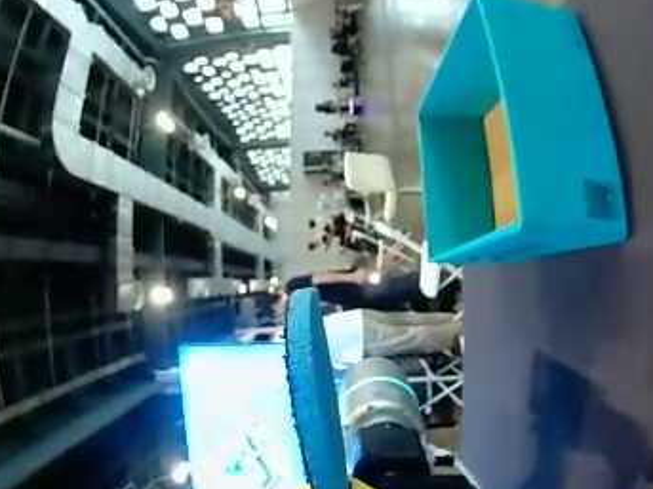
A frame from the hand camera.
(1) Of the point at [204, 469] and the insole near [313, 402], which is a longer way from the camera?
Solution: Looks like the point at [204, 469].
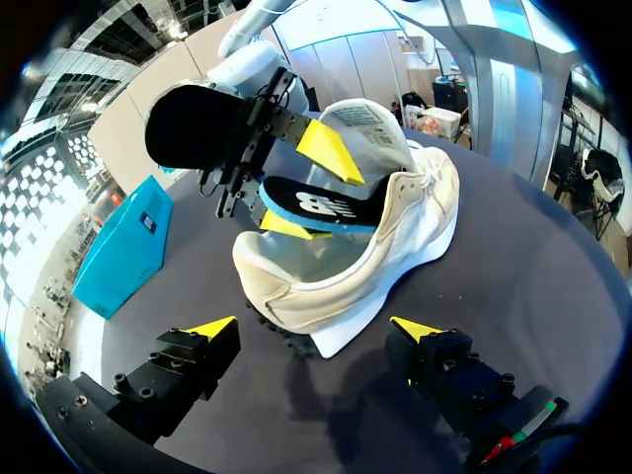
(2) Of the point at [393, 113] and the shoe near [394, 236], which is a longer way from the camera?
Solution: Looks like the point at [393, 113].
